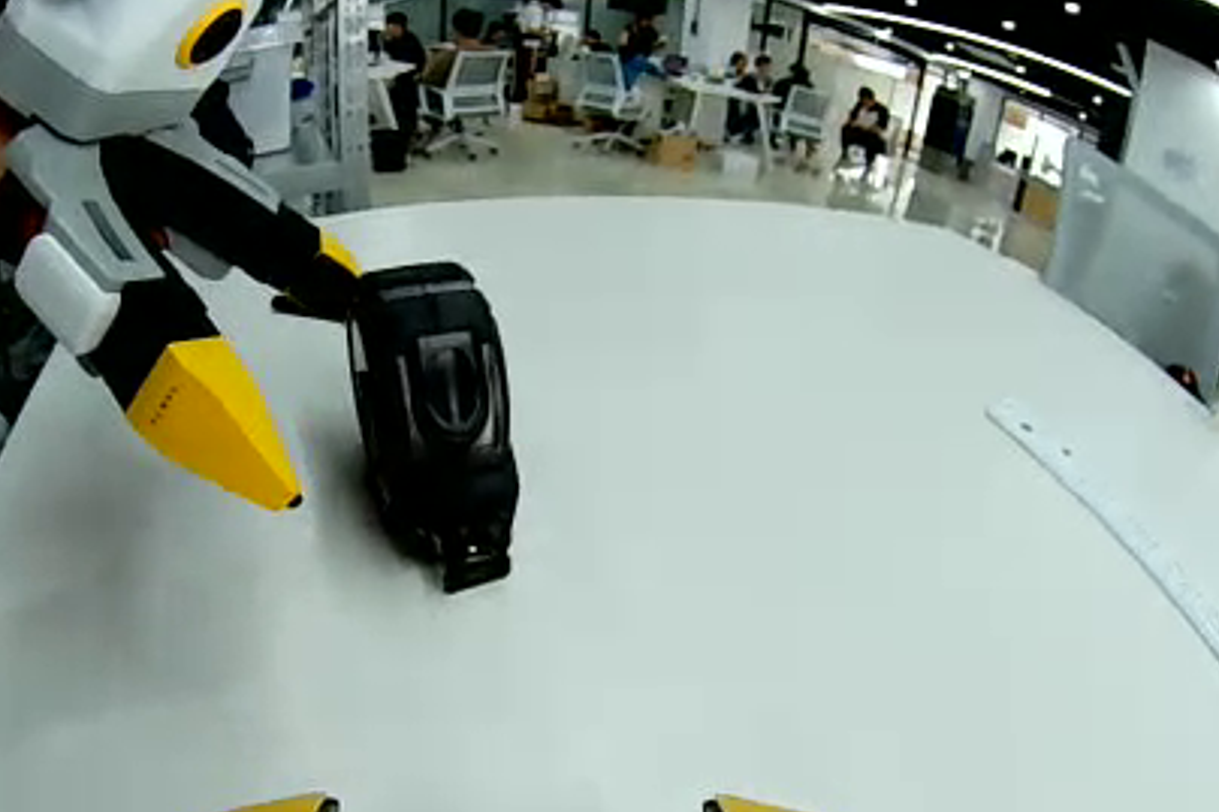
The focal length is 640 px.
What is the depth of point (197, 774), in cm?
15.6
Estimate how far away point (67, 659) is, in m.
0.179
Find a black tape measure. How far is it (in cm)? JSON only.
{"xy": [423, 336], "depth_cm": 20.0}
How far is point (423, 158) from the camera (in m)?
3.946
